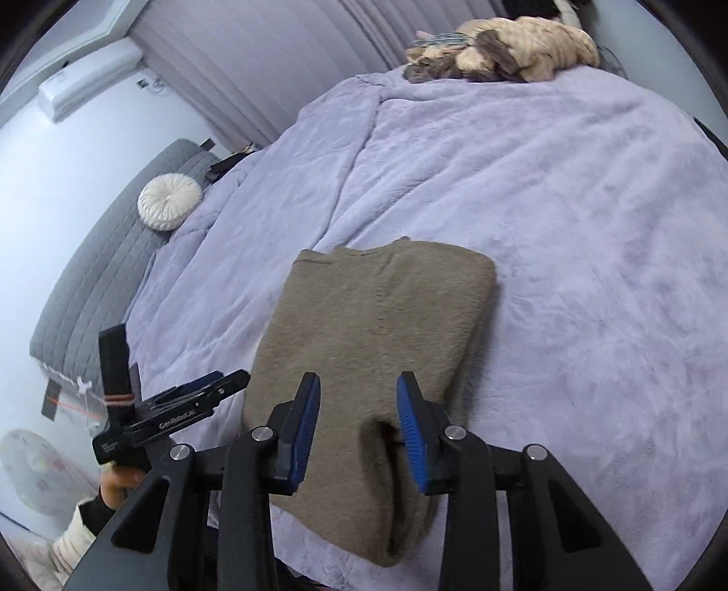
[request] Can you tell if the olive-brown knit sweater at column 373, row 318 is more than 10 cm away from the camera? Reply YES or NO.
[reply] YES
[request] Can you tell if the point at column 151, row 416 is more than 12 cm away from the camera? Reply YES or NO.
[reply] YES
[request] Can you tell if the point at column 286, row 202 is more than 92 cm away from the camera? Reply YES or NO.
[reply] NO
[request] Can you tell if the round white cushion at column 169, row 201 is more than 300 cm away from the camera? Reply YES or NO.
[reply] NO
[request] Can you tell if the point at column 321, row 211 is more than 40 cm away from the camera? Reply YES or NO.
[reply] YES
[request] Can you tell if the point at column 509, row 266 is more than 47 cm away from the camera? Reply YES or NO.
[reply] NO
